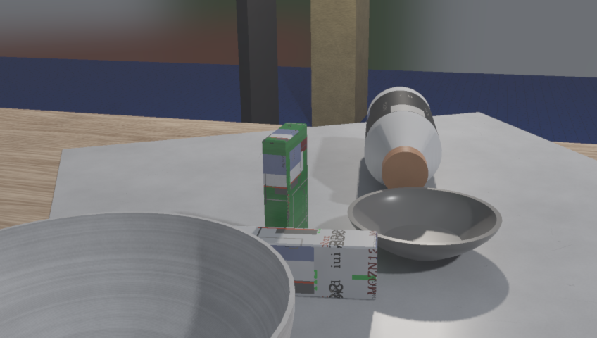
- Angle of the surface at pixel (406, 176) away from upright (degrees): 0
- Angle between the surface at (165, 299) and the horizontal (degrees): 42
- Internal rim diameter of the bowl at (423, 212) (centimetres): 8.1
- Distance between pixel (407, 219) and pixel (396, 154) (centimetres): 4.4
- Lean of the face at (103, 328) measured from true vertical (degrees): 62
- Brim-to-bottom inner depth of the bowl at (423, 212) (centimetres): 1.7
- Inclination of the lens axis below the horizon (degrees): 18
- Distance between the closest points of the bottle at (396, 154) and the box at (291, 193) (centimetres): 6.5
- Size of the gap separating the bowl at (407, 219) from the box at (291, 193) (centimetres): 2.4
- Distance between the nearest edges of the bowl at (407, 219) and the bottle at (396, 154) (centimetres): 1.1
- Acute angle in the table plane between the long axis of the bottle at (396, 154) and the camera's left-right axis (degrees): 83
